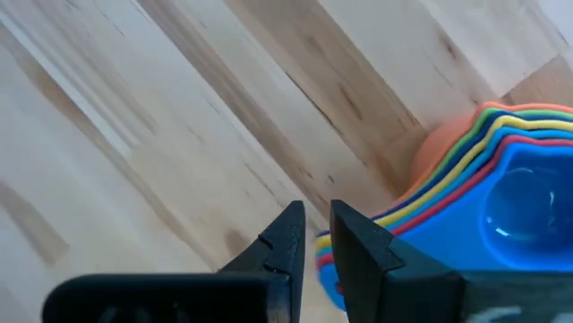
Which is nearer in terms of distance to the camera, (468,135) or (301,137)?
(468,135)

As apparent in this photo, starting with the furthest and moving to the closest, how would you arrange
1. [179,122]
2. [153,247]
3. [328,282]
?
[153,247] → [179,122] → [328,282]

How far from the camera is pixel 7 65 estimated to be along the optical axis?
0.22 metres

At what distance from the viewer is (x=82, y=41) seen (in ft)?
0.69

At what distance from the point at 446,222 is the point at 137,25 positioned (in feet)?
0.74

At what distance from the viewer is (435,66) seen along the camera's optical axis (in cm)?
17.9

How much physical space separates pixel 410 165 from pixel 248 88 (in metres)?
0.12

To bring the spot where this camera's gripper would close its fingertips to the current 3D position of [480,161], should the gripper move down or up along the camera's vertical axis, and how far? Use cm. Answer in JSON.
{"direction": "up", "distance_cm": 1.9}

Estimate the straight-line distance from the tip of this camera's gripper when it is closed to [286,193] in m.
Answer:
0.10

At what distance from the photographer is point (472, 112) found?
0.18 meters

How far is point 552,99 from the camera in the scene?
0.17 m

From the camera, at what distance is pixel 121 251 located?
0.776ft

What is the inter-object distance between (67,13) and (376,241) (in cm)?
26.0

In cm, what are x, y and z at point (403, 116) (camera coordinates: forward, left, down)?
(18.6, -7.2, -3.0)

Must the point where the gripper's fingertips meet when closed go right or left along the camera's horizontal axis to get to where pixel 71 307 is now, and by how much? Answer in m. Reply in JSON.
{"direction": "left", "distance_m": 0.038}

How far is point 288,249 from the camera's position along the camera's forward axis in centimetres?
6.7

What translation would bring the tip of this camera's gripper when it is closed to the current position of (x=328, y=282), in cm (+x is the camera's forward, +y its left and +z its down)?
(3.6, -0.8, 4.1)

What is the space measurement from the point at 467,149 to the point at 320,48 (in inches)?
4.23

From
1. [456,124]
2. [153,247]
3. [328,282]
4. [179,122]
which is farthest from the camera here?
[153,247]

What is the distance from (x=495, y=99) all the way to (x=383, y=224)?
0.12 meters

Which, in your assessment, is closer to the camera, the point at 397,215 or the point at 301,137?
the point at 397,215

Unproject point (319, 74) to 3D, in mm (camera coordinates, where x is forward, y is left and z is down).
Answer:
(189, -18, -57)

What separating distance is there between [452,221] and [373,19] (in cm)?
12.8

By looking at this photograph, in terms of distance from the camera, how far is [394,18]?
0.18m

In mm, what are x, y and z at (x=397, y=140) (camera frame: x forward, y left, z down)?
(190, -69, -14)

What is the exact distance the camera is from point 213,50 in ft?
0.65
